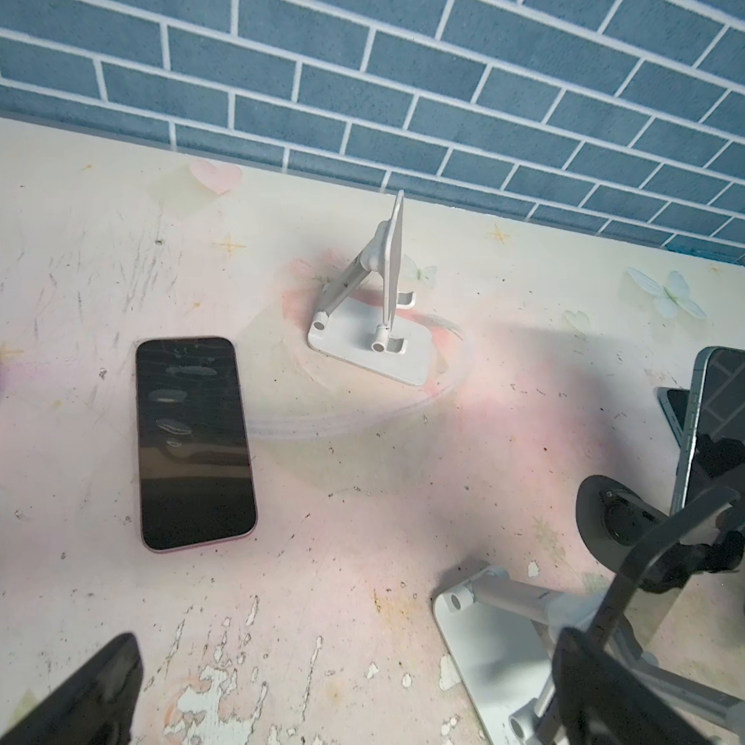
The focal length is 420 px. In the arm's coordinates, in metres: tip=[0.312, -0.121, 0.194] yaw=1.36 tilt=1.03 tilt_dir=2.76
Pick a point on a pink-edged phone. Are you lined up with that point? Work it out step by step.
Pink-edged phone: pixel (193, 444)
Going straight down, the gripper lands at: (252, 668)
Gap right in the image ≈ -0.055 m
Gap up in the image ≈ 0.125 m
Image right, in the arm's axes = (cos(yaw), sin(yaw)) = (cos(1.36), sin(1.36)) = (0.209, 0.978)
Image up, in the arm's axes = (-sin(yaw), cos(yaw)) = (-0.978, 0.209)
Move = gap right * image right + gap up * image up = -0.055 * (0.209, 0.978) + 0.125 * (-0.978, 0.209) = (-0.134, -0.028) m
New position = tip + move = (0.312, -0.121) + (-0.134, -0.028) = (0.178, -0.149) m
Distance to move = sqrt((-0.134)^2 + (-0.028)^2) = 0.137 m
Lined up (within 0.02 m)? 0.137 >= 0.02, so no
